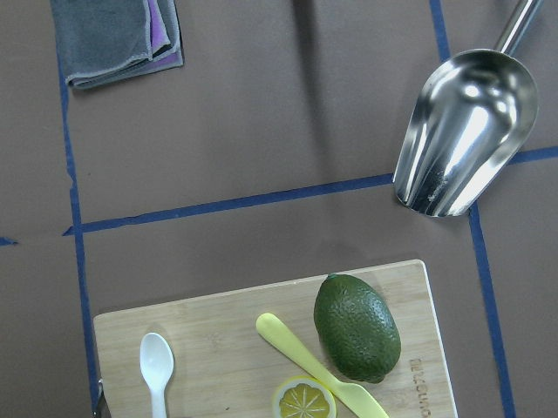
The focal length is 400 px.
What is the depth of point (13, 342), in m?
0.44
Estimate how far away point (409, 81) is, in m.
0.40
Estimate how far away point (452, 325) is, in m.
0.38
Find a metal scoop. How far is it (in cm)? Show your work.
Position in the image: (473, 117)
Edge pixels: (436, 71), (521, 144)
Size in the image = sqrt((521 - 436)^2 + (144 - 71)^2) = 112 px
Actual size: about 9.7 cm
Depth = focal length * actual size / size in the image = 400 * 9.7 / 112 = 34.6 cm
